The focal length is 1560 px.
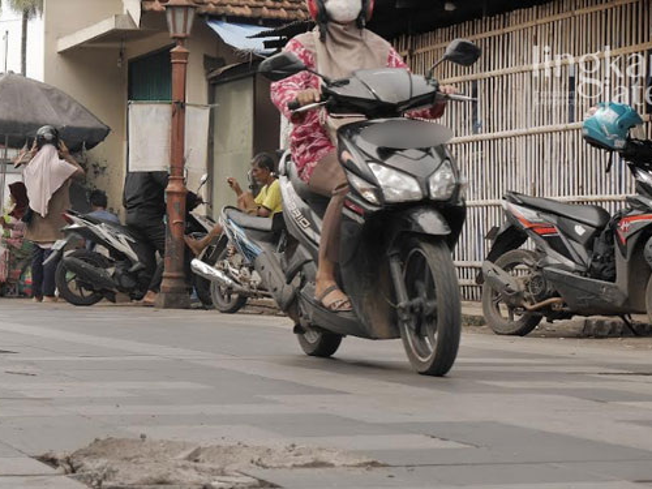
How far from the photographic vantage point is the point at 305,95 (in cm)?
801

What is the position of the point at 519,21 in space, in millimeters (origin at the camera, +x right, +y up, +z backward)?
(1946, 2243, -15780)

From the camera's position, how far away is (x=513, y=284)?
12.1 m

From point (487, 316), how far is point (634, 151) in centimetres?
208

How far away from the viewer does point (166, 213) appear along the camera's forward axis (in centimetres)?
1775

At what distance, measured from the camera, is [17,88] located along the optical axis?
71.9 feet

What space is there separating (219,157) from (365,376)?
14.9 m

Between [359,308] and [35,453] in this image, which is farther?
[359,308]

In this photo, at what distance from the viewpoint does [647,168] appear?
1130 centimetres

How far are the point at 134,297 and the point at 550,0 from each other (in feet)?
19.0

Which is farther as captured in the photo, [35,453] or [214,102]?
[214,102]

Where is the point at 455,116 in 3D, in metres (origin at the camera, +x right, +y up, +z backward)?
(1.42, 1.40, -17.15)

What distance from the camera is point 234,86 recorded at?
870 inches

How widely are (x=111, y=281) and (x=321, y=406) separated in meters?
11.0

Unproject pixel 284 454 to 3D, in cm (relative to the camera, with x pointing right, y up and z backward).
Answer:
(-13, -64, -479)

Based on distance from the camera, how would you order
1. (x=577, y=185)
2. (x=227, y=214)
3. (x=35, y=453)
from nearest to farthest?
1. (x=35, y=453)
2. (x=227, y=214)
3. (x=577, y=185)

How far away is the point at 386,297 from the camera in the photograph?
8.13 m

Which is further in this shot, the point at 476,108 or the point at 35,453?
the point at 476,108

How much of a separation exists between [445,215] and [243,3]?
14.7 metres

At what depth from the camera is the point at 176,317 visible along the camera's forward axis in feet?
47.1

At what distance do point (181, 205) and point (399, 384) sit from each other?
32.2 feet

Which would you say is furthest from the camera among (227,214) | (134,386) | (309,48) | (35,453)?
(227,214)

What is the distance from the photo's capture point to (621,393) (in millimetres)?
7269
